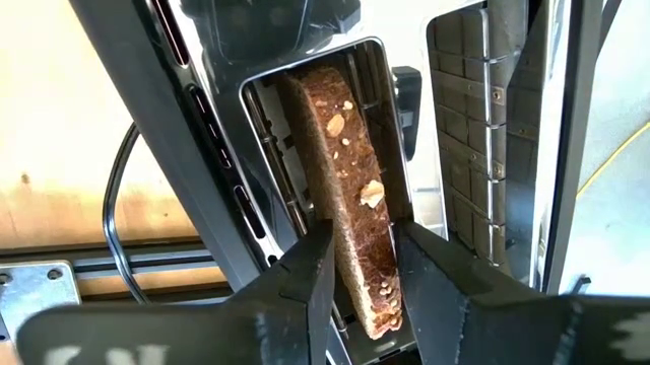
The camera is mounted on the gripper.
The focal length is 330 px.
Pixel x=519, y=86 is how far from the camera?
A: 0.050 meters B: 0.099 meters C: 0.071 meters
B

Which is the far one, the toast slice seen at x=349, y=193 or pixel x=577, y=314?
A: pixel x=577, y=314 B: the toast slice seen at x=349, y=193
B

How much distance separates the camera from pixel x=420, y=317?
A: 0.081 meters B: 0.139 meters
A

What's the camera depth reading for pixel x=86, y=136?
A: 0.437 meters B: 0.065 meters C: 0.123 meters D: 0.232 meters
D

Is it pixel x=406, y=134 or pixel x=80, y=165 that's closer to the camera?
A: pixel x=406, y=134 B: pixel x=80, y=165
A

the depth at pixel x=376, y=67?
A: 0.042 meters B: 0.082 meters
B

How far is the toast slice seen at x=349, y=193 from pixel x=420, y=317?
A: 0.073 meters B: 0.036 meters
B

